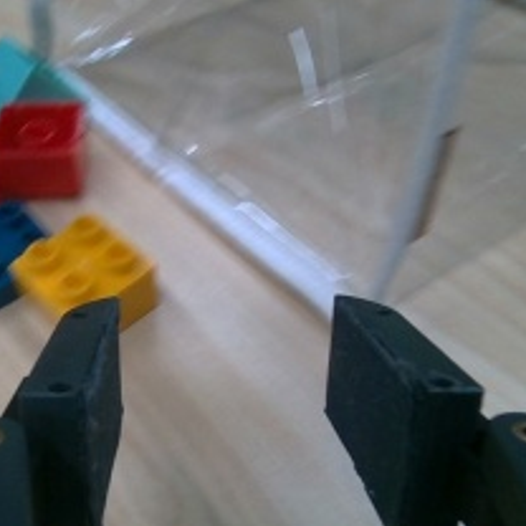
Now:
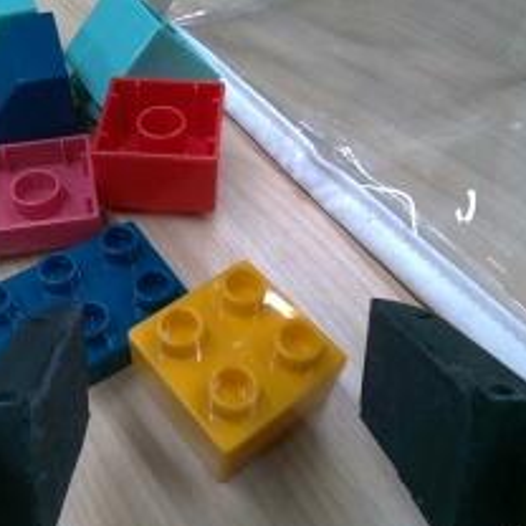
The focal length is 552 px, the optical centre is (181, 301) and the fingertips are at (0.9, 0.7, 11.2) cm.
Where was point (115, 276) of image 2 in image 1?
[5, 236]
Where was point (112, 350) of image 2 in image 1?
[3, 283]
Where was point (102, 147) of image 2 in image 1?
out of view
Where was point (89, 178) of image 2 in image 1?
out of view
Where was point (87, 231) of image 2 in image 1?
out of view
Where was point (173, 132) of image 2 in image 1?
[45, 138]
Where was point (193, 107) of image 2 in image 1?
[59, 121]
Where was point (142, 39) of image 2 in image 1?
[21, 77]
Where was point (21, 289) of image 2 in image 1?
out of view
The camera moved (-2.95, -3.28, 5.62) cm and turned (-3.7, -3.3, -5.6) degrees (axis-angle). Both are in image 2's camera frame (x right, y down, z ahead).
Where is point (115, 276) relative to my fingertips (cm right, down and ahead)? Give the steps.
In image 1: (5, 236)
Lens distortion: small
Corrected for the turn = (5, 236) rotated by (3.7, 3.3, 5.6) degrees = (47, 186)
Disparity in y = 186 - 276 = -90 px
Pixels from centre = 186 - 301 = -115 px
Depth = (focal length * move down - pixels from centre * move ahead) / disparity = (552 * (-3.28) - (-115) * 5.62) / (-90) = (-1810.56 - (-646.3)) / (-90) = -1164.26 / (-90) = 12.9 cm
Right of the camera = (x - centre x) * depth / focal length = (115 - 181) * 12.9 / 552 = -1.5 cm
Down from the camera = (y - centre y) * depth / focal length = (276 - 301) * 12.9 / 552 = -0.6 cm
From the fingertips = (right, down, depth) - fingertips = (-1.5, -0.6, 12.9) - (0.9, 0.7, 11.2) = (-2.4, -1.3, 1.7) cm
Between the fingers? no
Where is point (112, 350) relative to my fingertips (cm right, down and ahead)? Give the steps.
In image 1: (3, 283)
Lens distortion: small
Corrected for the turn = (3, 283) rotated by (3.7, 3.3, 5.6) degrees = (41, 232)
Disparity in y = 232 - 350 = -118 px
Pixels from centre = 232 - 301 = -69 px
Depth = (focal length * move down - pixels from centre * move ahead) / disparity = (552 * (-3.28) - (-69) * 5.62) / (-118) = (-1810.56 - (-387.78)) / (-118) = -1422.78 / (-118) = 12.1 cm
Right of the camera = (x - centre x) * depth / focal length = (112 - 181) * 12.1 / 552 = -1.5 cm
Down from the camera = (y - centre y) * depth / focal length = (350 - 301) * 12.1 / 552 = 1.1 cm
From the fingertips = (right, down, depth) - fingertips = (-1.5, 1.1, 12.1) - (0.9, 0.7, 11.2) = (-2.4, 0.4, 0.9) cm
Between the fingers? maybe
